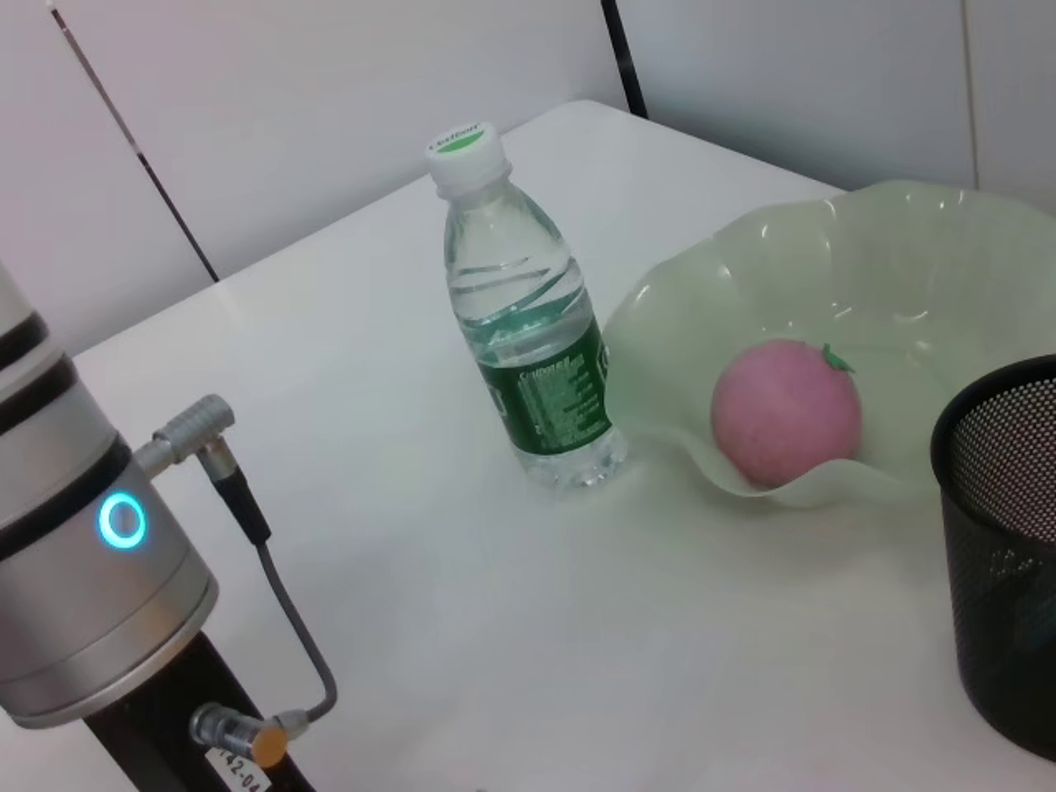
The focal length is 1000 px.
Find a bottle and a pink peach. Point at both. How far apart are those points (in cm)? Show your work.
Bottle: pixel (528, 329), depth ≈ 43.2 cm
Pink peach: pixel (789, 413), depth ≈ 40.6 cm
Offset in the image plane ≈ 11.2 cm
Depth offset = 43.2 - 40.6 = 2.6 cm
Distance = √(offset in the image plane² + depth offset²) = √(11.2² + 2.6²) = 11.5 cm
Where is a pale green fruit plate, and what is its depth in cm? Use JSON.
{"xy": [924, 279], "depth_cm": 49.3}
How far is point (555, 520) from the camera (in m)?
0.475
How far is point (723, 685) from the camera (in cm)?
37.7
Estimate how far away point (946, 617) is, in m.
0.370
